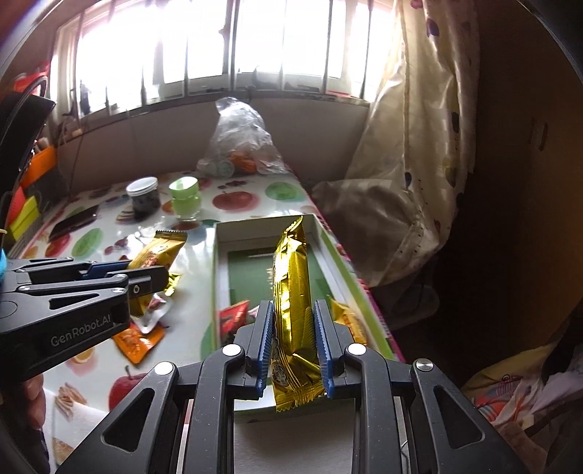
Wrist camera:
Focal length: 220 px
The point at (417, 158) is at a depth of 47.2 cm.
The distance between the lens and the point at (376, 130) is 59.3 cm.
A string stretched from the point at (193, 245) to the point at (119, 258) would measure 13.3 cm.
